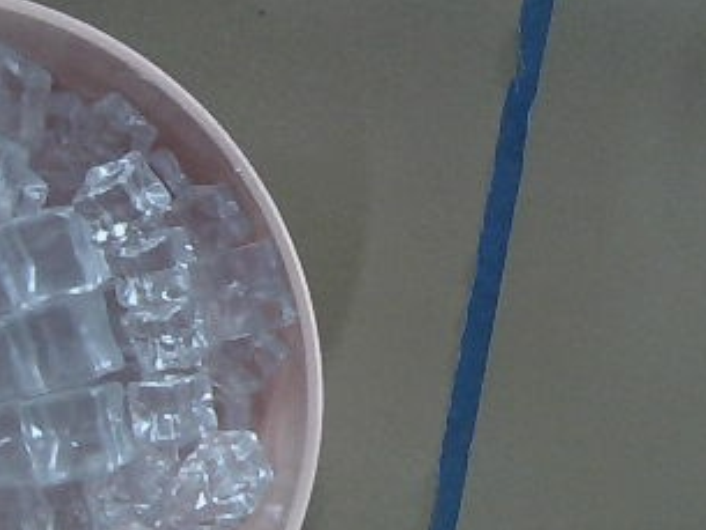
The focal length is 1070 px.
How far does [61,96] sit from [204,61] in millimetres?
63

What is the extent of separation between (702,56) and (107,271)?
0.202 metres

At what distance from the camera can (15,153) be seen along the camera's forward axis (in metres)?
0.307

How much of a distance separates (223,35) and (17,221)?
9.7 cm

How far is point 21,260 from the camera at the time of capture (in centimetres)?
30.5

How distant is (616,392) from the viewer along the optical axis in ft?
1.173

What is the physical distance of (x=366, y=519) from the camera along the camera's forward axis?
366 mm

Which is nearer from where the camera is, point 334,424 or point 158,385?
point 158,385

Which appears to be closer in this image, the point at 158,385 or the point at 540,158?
the point at 158,385

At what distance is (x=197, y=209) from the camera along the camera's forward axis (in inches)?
12.10

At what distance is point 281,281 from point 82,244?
0.058 meters

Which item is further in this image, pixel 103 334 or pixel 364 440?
pixel 364 440

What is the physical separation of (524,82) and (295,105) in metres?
0.077

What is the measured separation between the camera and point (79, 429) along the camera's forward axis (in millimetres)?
312

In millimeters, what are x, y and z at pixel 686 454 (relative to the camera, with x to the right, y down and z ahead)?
(113, 65, 357)

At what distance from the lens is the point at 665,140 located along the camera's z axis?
0.351 metres

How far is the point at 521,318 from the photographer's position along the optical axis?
1.174ft

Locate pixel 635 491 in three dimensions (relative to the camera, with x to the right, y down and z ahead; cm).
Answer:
(9.6, 7.7, 35.9)

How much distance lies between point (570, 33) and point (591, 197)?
0.055 meters

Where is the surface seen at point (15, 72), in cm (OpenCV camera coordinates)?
(-9.2, -5.3, 30.2)

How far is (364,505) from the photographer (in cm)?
36.6
